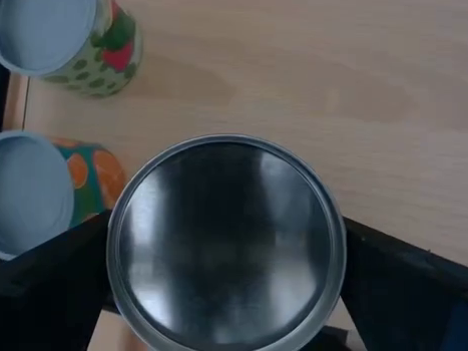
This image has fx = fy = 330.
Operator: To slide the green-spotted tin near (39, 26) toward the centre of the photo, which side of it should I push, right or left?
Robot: left
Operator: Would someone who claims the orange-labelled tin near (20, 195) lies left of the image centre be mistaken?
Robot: no
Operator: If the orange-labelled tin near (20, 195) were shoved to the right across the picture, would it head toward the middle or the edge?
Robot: the middle
